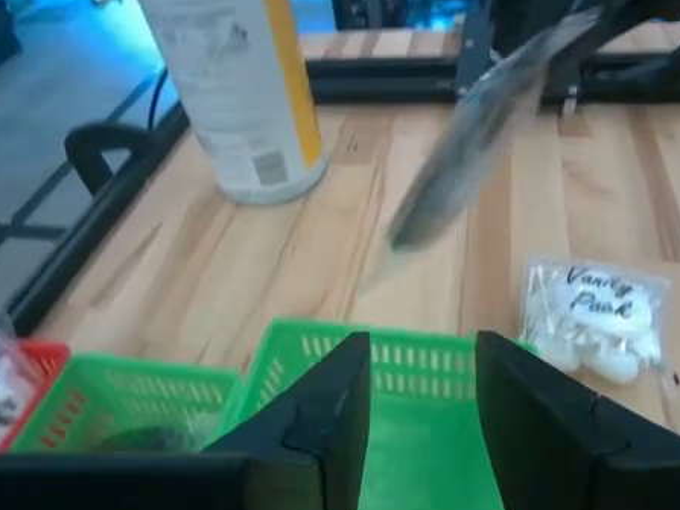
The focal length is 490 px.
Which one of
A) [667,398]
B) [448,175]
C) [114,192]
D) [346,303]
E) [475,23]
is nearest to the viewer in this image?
[448,175]

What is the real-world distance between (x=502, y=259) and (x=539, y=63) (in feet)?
0.757

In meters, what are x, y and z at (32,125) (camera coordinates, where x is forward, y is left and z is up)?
(2.530, 1.484, 0.627)

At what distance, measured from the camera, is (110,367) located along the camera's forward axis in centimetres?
29.7

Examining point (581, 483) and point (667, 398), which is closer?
point (581, 483)

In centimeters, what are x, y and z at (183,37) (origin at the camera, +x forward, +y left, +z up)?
(35.4, 10.8, 15.1)

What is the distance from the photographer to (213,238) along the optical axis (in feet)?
1.448

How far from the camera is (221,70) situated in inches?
14.48

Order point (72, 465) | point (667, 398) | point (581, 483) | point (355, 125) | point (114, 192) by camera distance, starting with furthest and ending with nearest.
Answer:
point (355, 125) > point (114, 192) > point (667, 398) > point (581, 483) > point (72, 465)

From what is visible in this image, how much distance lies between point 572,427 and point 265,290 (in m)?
0.339

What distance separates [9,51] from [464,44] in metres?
3.548

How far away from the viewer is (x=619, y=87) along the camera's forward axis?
466 mm

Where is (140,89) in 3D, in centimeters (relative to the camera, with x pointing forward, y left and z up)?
(261.3, 100.7, 84.4)

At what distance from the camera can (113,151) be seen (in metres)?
0.549

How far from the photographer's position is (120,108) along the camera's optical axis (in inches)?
98.53

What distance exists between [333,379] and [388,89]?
50.2 centimetres

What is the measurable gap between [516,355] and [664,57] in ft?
1.664

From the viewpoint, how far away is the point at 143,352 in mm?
368

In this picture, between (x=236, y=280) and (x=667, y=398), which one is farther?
(x=236, y=280)

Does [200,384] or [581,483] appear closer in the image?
[581,483]

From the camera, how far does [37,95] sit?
277.1 centimetres

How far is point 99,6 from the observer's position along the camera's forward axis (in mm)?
3625

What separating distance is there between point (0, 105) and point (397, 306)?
10.219ft
